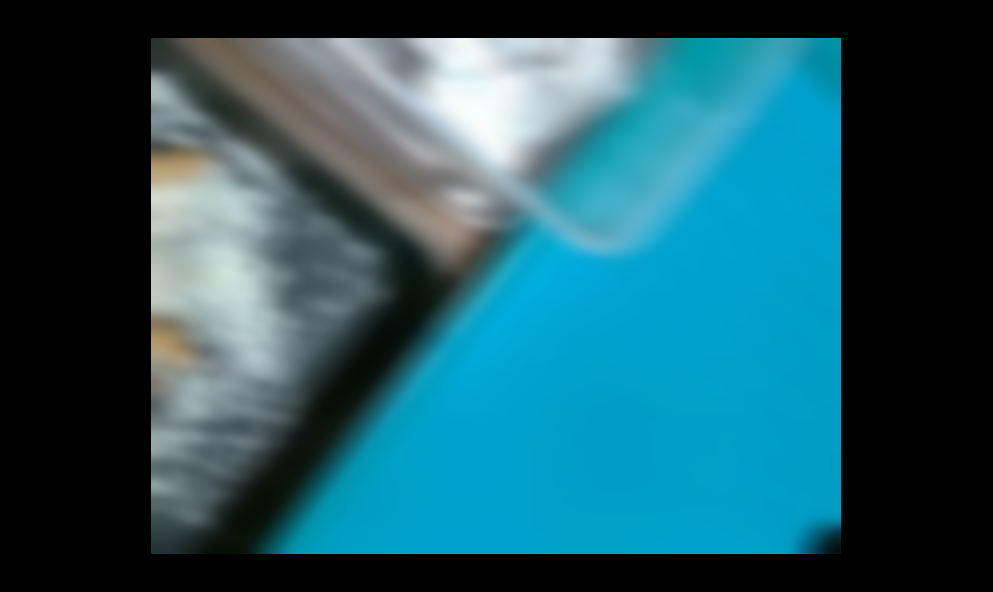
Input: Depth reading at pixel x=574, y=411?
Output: Relative to the camera, pixel x=574, y=411 sits at a depth of 41.3cm.
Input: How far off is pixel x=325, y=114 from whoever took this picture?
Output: By my estimate, pixel x=325, y=114 is 34.5cm from the camera.
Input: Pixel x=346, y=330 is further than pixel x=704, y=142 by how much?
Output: The distance from the camera to pixel x=346, y=330 exceeds that to pixel x=704, y=142 by 6.9cm.
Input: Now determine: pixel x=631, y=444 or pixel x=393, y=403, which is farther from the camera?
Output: Between pixel x=631, y=444 and pixel x=393, y=403, the one lying at greater depth is pixel x=631, y=444.
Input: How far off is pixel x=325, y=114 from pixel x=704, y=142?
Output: The distance of pixel x=704, y=142 from pixel x=325, y=114 is about 14.7cm.
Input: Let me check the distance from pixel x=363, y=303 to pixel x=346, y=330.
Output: The direct distance between pixel x=363, y=303 and pixel x=346, y=330 works out to 1.3cm.
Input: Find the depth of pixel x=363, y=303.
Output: Seen from the camera, pixel x=363, y=303 lies at a depth of 36.3cm.
